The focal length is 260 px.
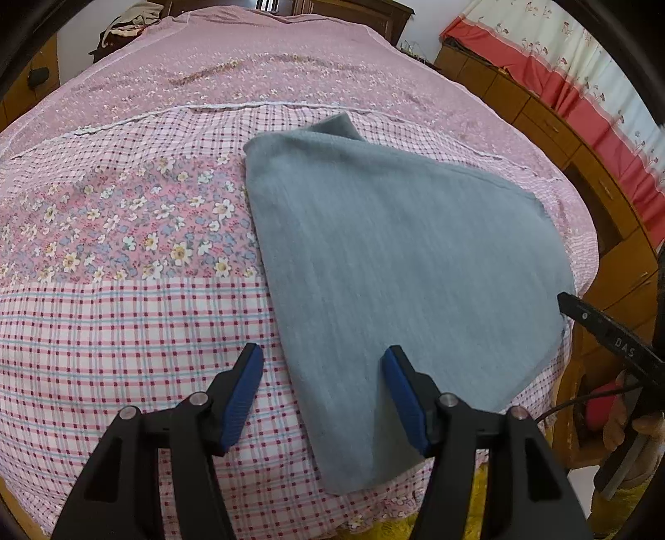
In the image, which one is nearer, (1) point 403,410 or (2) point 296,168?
(1) point 403,410

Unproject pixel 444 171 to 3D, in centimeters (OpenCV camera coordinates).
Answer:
(9.4, -8.6, 16.5)

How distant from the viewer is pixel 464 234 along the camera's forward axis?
0.483ft

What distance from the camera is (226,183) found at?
0.128m

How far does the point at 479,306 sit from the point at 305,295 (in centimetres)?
10.4

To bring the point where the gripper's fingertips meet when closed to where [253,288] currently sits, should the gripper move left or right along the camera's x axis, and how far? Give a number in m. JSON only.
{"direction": "left", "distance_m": 0.032}

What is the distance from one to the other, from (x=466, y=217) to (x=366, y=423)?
0.146 meters

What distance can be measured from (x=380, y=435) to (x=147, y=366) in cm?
10.6

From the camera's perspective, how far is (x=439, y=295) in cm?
12.6

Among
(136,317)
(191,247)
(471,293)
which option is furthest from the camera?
(471,293)

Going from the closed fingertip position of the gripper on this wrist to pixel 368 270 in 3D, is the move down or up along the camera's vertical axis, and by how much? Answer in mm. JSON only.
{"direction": "up", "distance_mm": 41}

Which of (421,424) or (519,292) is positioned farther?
(519,292)

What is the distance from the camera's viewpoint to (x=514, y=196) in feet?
0.641

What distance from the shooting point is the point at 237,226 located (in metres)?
0.123

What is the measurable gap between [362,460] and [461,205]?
6.70 inches

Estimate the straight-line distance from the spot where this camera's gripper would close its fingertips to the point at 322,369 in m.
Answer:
0.030

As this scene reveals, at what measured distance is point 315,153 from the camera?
13.5cm

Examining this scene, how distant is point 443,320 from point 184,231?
0.142 metres

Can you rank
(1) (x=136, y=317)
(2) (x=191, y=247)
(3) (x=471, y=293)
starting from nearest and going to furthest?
1. (1) (x=136, y=317)
2. (2) (x=191, y=247)
3. (3) (x=471, y=293)

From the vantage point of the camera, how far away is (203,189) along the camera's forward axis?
124 mm

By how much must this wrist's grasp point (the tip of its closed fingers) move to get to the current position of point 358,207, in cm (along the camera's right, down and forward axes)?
(2.0, -7.6, 0.1)

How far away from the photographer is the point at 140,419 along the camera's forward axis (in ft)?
0.190

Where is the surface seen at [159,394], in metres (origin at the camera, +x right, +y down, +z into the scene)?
(-0.068, 0.047, 0.083)

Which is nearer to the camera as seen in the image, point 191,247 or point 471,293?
point 191,247

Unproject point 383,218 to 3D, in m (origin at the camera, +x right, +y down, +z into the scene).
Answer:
(0.034, -0.036, 0.134)

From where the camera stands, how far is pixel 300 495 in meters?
0.083

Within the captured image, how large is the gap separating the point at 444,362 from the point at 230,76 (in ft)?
1.019
